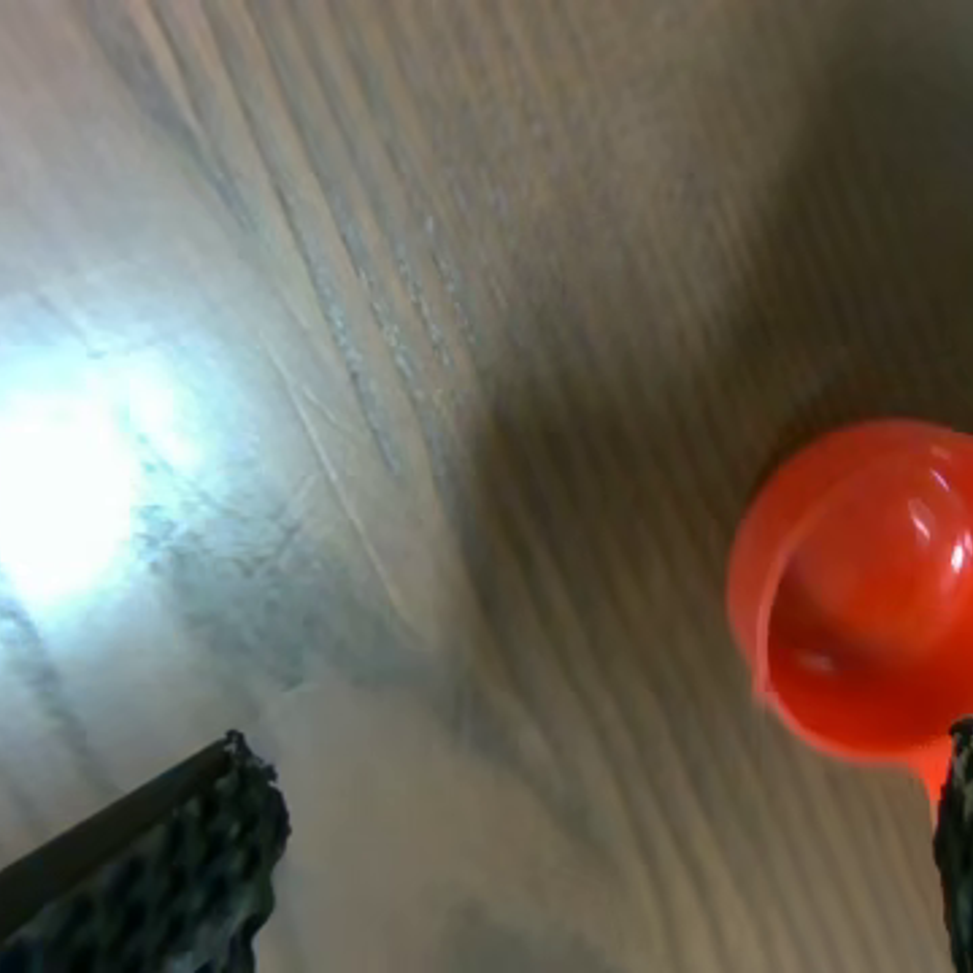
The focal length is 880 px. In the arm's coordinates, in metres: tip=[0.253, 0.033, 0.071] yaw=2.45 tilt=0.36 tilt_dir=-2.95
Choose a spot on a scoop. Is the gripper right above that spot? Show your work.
Scoop: at (909, 531)
Where the gripper would land: (509, 577)
Gap right in the picture ~ 0.081 m
Gap up in the picture ~ 0.009 m
Picture right, in the arm's axes = (cos(yaw), sin(yaw)) = (cos(2.45), sin(2.45)) = (-0.770, 0.638)
Picture up, in the arm's axes = (-sin(yaw), cos(yaw)) = (-0.638, -0.770)
Move = gap right * picture right + gap up * picture up = 0.081 * (-0.770, 0.638) + 0.009 * (-0.638, -0.770) = (-0.068, 0.045) m
Target = tip + move = (0.253, 0.033) + (-0.068, 0.045) = (0.185, 0.078) m
Distance to move = sqrt((-0.068)**2 + 0.045**2) = 0.082 m
Lined up (within 0.02 m)? 0.082 >= 0.02, so no
